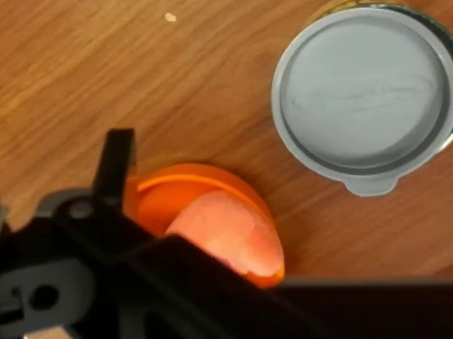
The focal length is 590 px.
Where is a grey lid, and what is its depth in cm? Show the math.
Location: (368, 82)
Edge pixels: (301, 160), (431, 30)
Apparent size = √((431 − 301)² + (160 − 30)²) = 184 px
Real size ≈ 6.6 cm
Depth = focal length × real size ÷ apparent size = 590 × 6.6 ÷ 184 = 21.2 cm
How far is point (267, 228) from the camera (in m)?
0.26
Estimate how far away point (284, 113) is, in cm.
22.8
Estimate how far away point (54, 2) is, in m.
0.30
